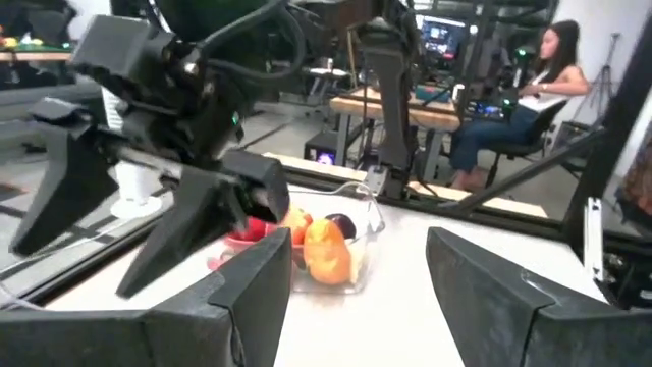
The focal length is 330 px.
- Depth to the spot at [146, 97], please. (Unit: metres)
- approx. 0.191 m
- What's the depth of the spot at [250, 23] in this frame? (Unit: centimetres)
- approx. 23.7 cm
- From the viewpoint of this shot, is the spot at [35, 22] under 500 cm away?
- yes
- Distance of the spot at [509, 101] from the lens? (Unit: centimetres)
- approx. 204.4 cm
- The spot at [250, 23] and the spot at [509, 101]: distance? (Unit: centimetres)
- approx. 219.9 cm
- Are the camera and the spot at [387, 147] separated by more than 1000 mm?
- no
